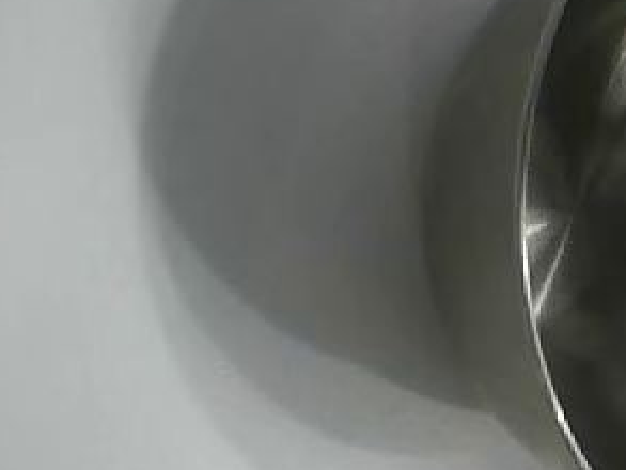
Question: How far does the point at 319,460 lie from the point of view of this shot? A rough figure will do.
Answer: approx. 35 centimeters

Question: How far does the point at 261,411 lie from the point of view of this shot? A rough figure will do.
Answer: approx. 34 centimeters

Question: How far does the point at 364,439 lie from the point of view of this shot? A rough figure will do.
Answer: approx. 36 centimeters

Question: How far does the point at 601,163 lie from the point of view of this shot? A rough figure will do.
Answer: approx. 37 centimeters

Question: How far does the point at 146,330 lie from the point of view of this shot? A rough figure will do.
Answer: approx. 32 centimeters

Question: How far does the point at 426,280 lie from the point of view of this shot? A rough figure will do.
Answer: approx. 37 centimeters

